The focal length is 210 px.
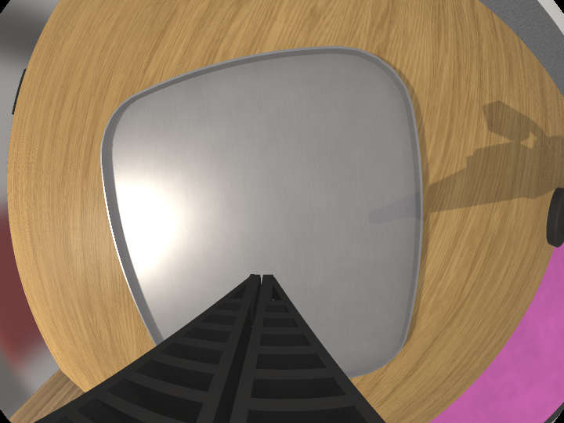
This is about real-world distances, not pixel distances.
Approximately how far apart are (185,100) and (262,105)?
6.3cm

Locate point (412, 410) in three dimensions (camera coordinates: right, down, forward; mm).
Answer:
(224, 343, 203)

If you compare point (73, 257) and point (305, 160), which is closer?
point (305, 160)

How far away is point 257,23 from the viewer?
128 millimetres

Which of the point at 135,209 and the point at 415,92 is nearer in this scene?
the point at 415,92

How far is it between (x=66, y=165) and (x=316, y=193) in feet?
0.96

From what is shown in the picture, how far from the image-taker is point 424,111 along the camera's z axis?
0.13m

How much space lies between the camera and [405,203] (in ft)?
0.47

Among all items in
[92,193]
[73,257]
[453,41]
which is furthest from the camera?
[73,257]

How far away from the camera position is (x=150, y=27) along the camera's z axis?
0.13 m

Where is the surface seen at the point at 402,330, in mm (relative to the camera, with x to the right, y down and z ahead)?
(119, 118, 166)

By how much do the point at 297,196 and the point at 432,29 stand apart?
8.35 inches

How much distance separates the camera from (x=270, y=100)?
13.8 centimetres

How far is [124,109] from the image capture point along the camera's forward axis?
0.477ft

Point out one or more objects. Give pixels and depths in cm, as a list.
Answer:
- tray (273,194): 15.1 cm

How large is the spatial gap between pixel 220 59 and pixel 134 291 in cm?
23.2

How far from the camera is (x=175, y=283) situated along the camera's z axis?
0.17 meters

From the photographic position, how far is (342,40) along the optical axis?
0.13 metres
